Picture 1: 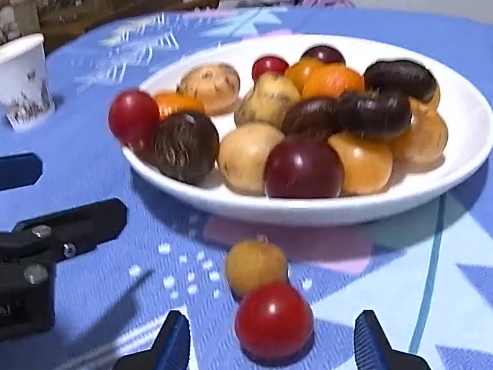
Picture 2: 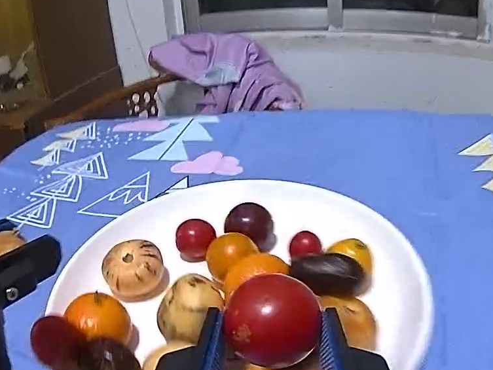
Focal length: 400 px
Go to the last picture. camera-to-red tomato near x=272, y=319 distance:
0.110 m
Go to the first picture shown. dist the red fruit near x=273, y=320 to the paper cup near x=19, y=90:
0.346 m
